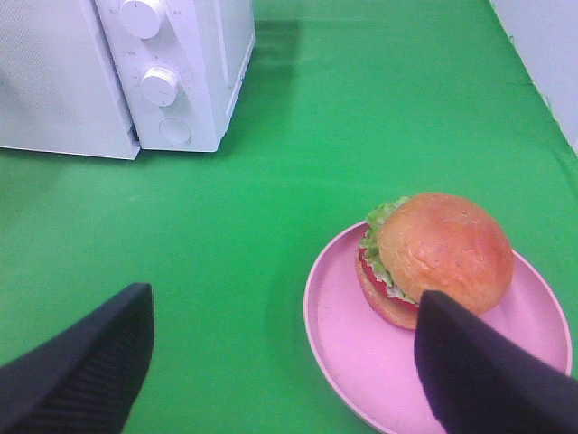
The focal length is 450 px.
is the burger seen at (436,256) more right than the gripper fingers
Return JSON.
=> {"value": true}
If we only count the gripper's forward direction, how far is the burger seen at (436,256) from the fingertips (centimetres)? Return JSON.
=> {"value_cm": 19.0}
